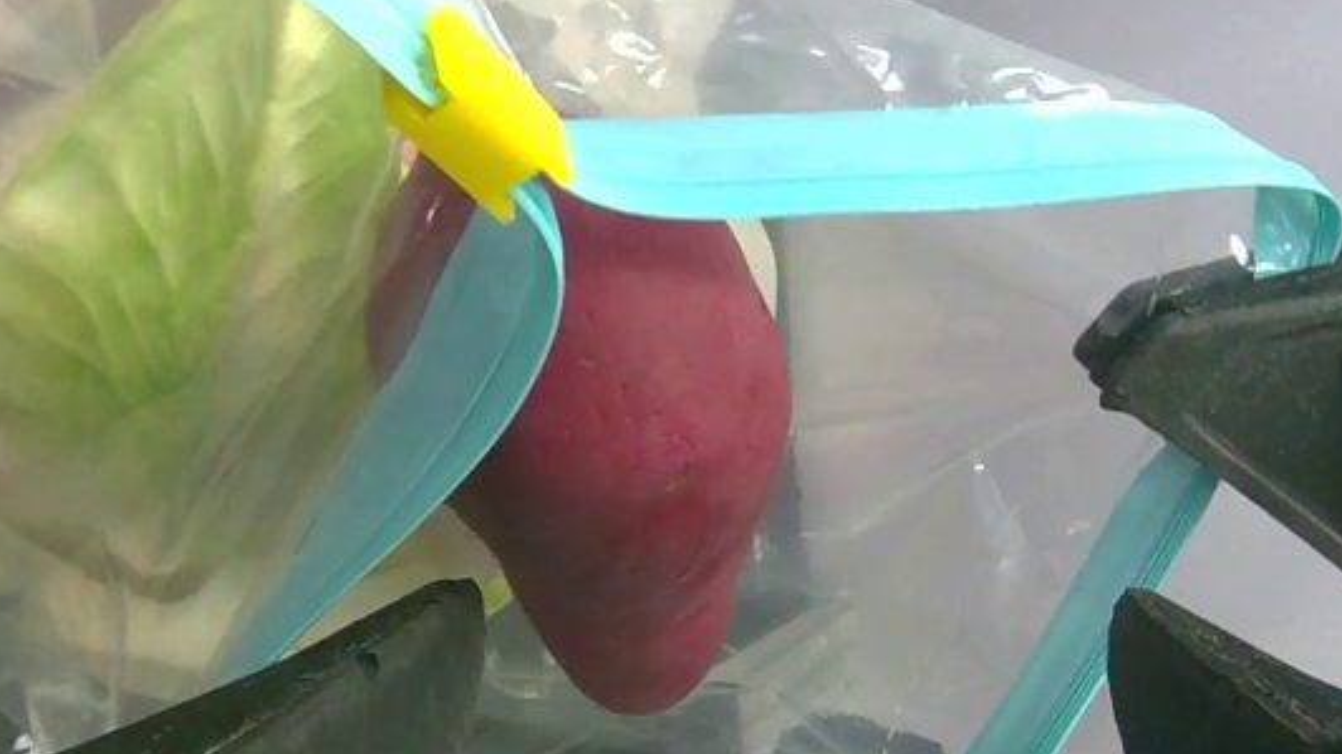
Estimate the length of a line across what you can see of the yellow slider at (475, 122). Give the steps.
Real size ≈ 1.2 cm
Endpoints: (436, 162), (523, 75)
Size in pixels = sqrt((523 - 436)^2 + (162 - 75)^2) = 123 px
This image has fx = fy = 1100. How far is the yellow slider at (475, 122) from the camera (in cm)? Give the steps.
Depth = focal length * real size / size in pixels = 1100 * 1.2 / 123 = 10.7 cm
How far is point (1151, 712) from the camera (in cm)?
13.2
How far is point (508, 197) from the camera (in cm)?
10.9
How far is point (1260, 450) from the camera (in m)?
0.157
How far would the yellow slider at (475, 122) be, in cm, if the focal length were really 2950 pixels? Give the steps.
Depth = focal length * real size / size in pixels = 2950 * 1.2 / 123 = 28.8 cm
